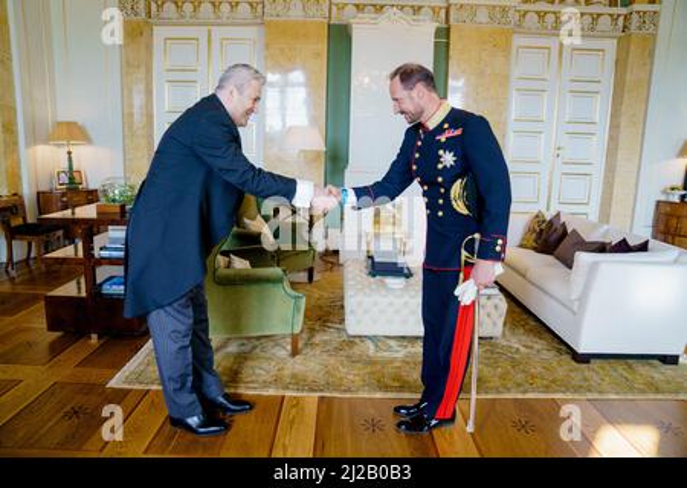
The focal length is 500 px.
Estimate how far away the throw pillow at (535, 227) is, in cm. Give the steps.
Endpoints: (541, 211), (526, 248)
Physical size ≈ 40.9 cm
Apparent size = √((541 − 526)² + (248 − 211)²) = 40 px
Depth = focal length × physical size ÷ apparent size = 500 × 40.9 ÷ 40 = 511.2 cm
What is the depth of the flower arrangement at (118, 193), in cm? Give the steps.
Endpoints: (99, 189), (137, 189)
Physical size ≈ 27.4 cm
Apparent size = 137 − 99 = 38 px
Depth = focal length × physical size ÷ apparent size = 500 × 27.4 ÷ 38 = 360.5 cm
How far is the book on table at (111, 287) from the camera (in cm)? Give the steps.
Endpoints: (99, 286), (125, 286)
Physical size ≈ 17.8 cm
Apparent size = 125 − 99 = 26 px
Depth = focal length × physical size ÷ apparent size = 500 × 17.8 ÷ 26 = 342.3 cm
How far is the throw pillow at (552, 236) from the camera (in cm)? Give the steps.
Endpoints: (564, 222), (541, 253)
Physical size ≈ 36.1 cm
Apparent size = √((564 − 541)² + (253 − 222)²) = 39 px
Depth = focal length × physical size ÷ apparent size = 500 × 36.1 ÷ 39 = 462.8 cm
